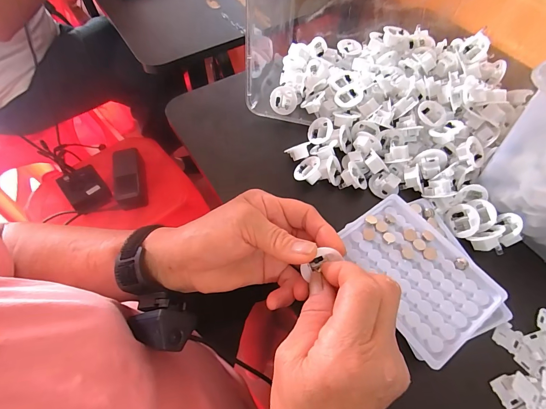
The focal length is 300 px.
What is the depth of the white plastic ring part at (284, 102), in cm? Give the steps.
Edge pixels: (284, 85), (284, 116)
True span ≈ 3.8 cm
Apparent span = 116 - 85 = 31 px
Depth = focal length · true span / apparent span = 300 · 3.8 / 31 = 36.8 cm
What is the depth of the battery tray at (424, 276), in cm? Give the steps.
Edge pixels: (375, 205), (469, 339)
True span ≈ 14.7 cm
Apparent span = √((469 - 375)² + (339 - 205)²) = 164 px
Depth = focal length · true span / apparent span = 300 · 14.7 / 164 = 26.9 cm
